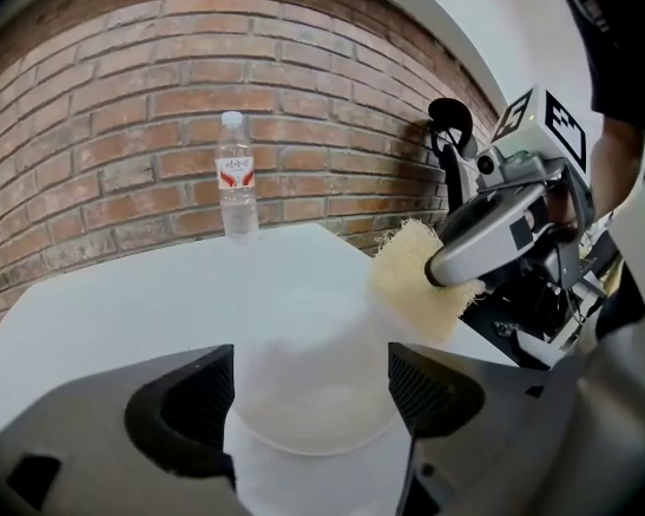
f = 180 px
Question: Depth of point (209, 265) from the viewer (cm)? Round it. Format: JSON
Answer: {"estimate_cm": 25}

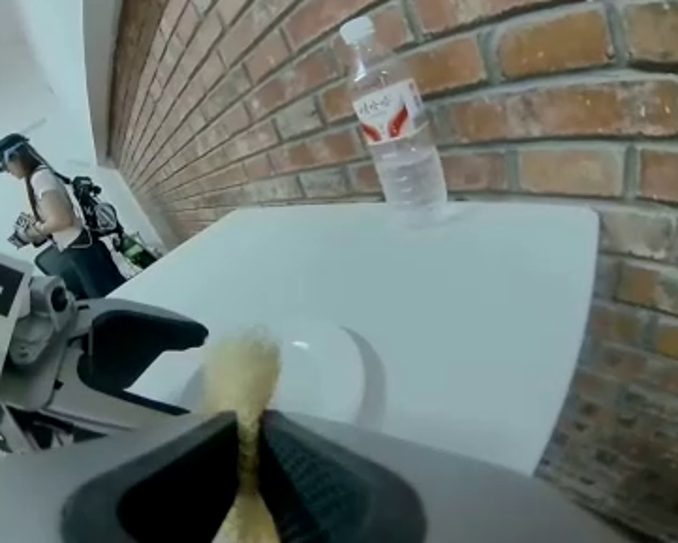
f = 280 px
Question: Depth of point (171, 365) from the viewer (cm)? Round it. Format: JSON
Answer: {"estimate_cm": 26}

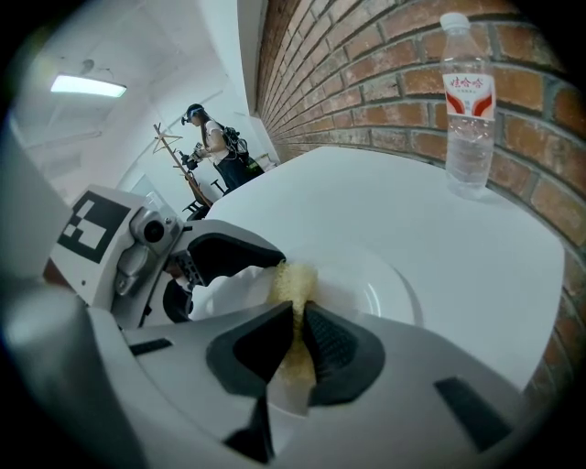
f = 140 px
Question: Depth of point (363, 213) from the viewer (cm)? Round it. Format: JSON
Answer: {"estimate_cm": 18}

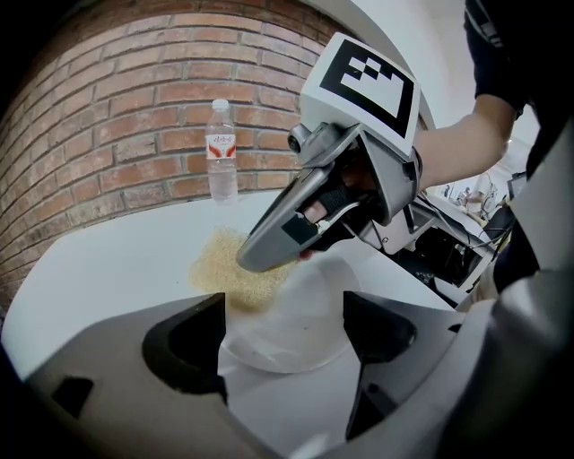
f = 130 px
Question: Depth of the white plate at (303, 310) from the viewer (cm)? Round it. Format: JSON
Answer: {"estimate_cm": 11}

